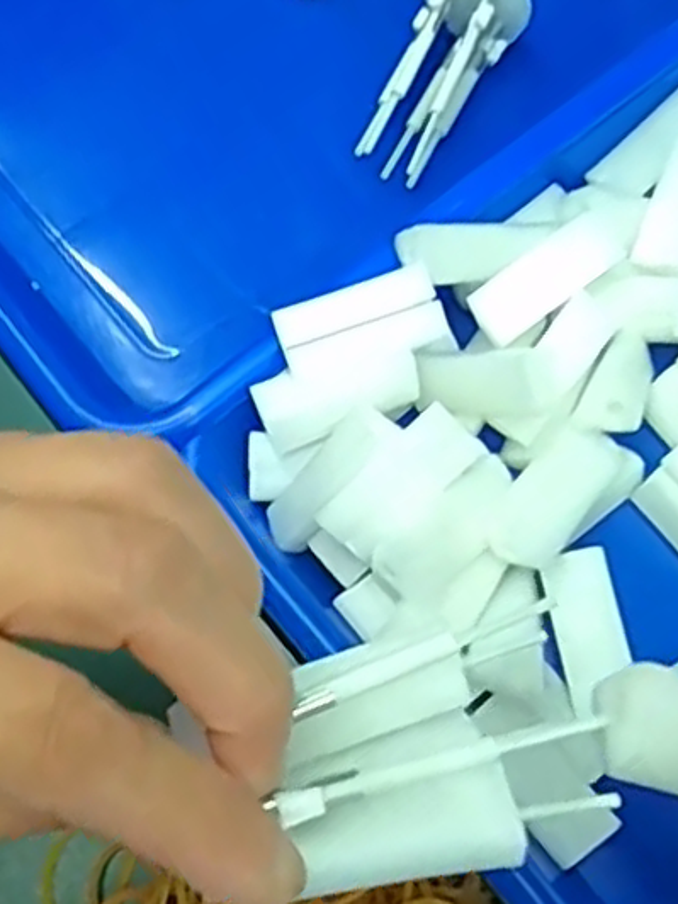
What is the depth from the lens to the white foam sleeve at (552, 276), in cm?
28.8
